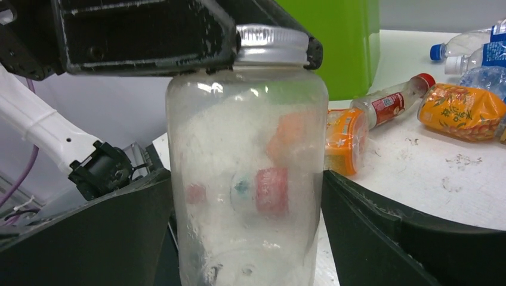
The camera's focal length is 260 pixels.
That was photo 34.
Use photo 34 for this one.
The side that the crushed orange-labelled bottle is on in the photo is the right.
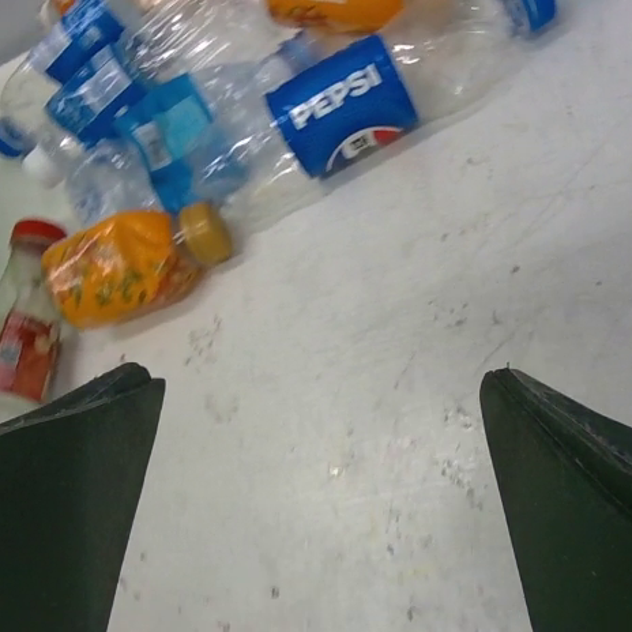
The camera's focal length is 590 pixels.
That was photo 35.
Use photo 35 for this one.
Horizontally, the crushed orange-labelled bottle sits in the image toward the left.
